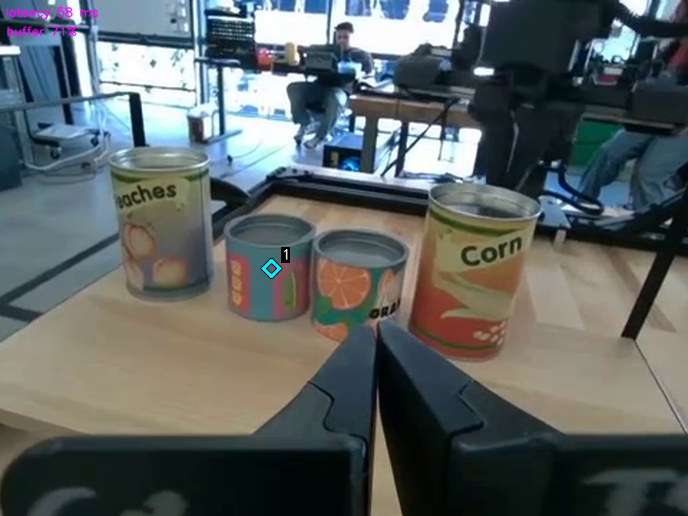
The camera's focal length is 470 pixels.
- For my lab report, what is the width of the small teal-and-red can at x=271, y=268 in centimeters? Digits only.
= 5.5
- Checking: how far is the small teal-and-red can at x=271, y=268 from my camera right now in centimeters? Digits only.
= 30.6
